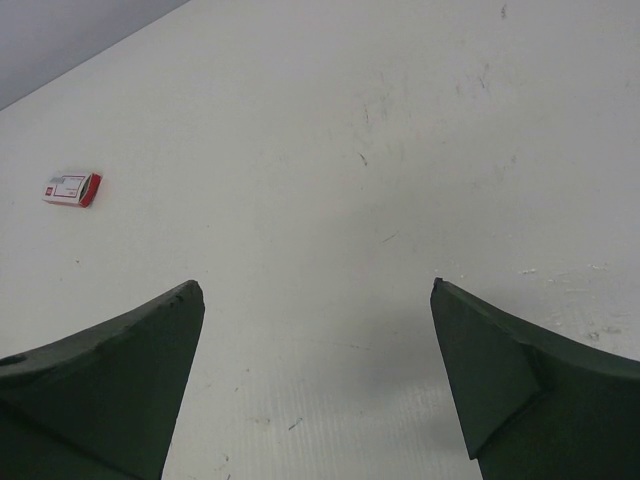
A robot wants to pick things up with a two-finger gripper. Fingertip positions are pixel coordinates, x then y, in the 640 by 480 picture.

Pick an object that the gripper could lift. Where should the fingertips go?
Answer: [[66, 216], [81, 169]]

